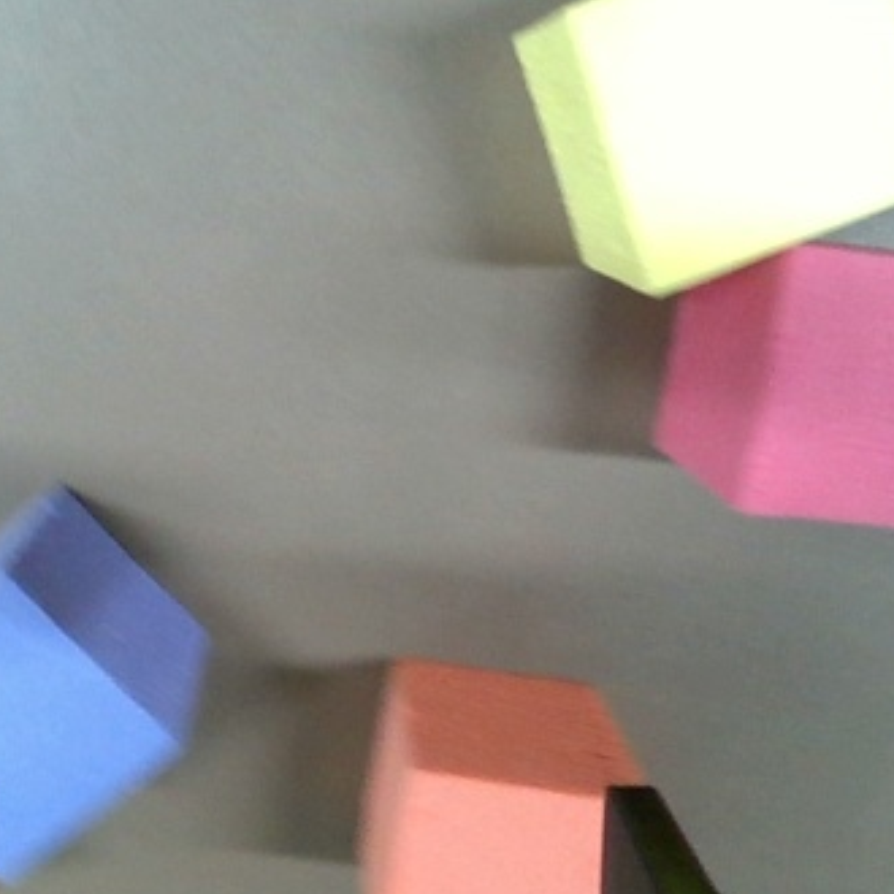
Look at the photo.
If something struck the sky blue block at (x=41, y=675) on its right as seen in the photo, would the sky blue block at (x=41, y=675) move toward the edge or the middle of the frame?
The edge.
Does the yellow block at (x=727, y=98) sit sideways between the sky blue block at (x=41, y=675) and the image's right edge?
Yes.
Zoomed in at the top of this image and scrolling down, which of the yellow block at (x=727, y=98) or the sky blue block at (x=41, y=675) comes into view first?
The yellow block.
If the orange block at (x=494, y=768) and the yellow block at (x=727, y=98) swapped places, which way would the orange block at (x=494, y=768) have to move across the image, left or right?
Right.
